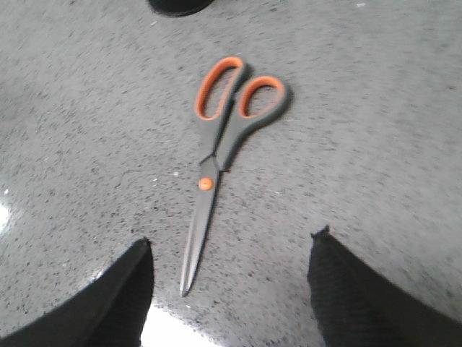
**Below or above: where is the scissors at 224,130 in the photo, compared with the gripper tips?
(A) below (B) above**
B

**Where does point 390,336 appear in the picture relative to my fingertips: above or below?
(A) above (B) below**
B

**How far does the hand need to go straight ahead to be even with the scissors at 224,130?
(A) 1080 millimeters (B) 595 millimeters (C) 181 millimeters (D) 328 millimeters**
C

